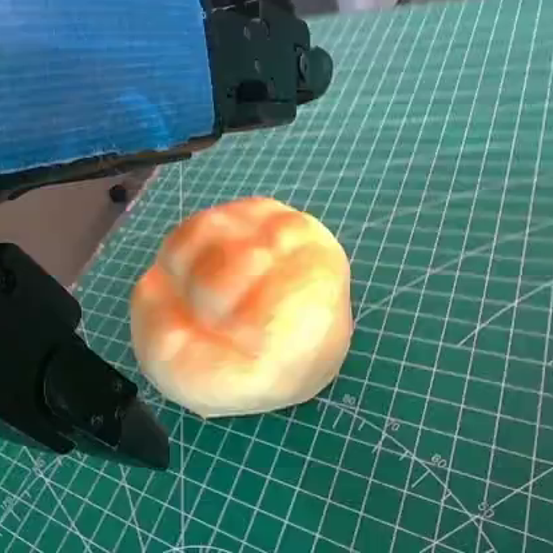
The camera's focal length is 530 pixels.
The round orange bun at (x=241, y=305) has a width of 7.4 centimetres.
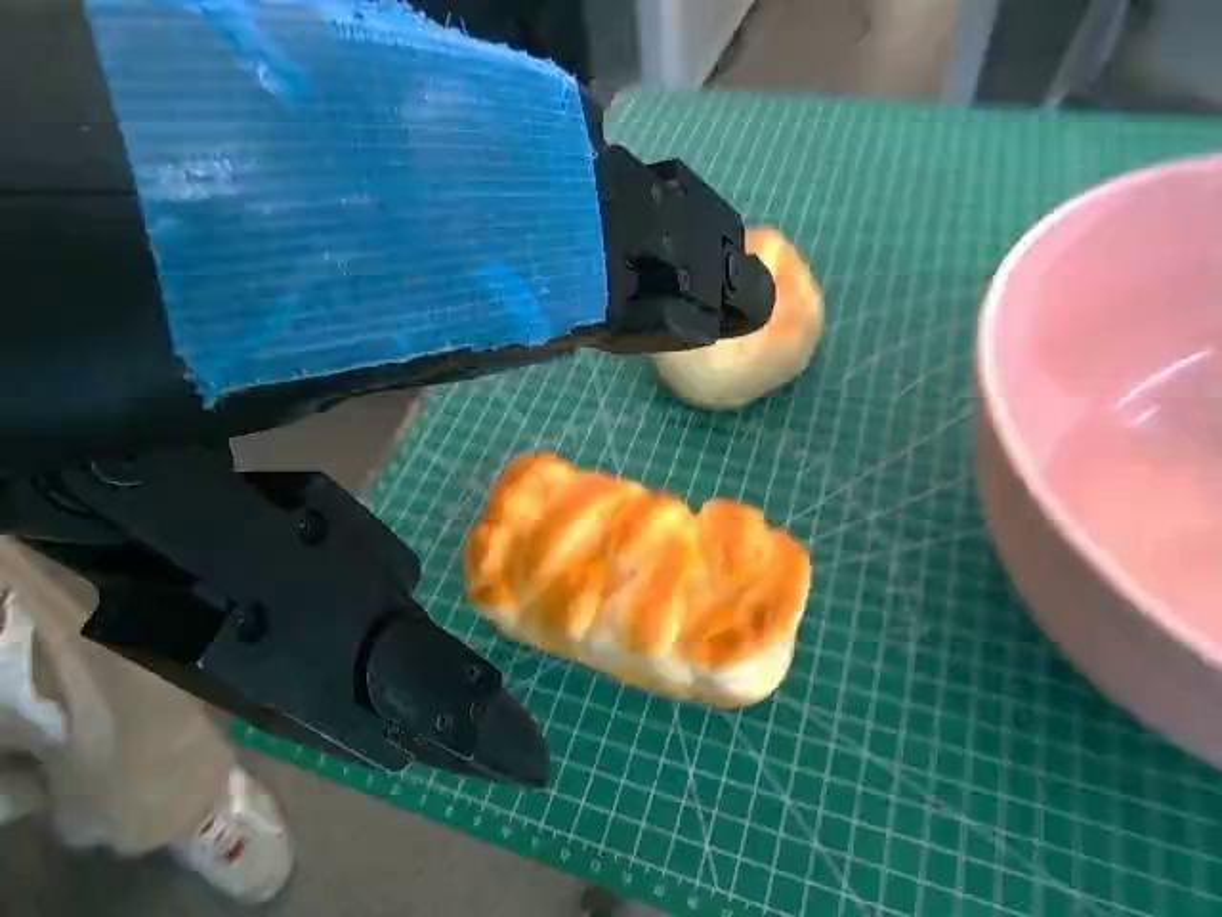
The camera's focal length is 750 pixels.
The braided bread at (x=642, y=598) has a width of 5.9 centimetres.
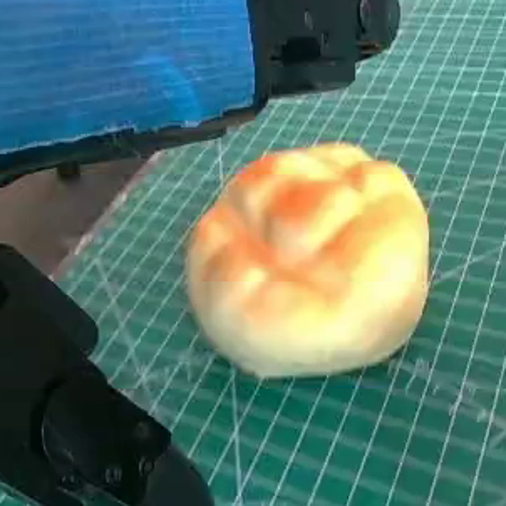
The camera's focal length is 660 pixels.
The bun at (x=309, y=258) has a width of 7.5 centimetres.
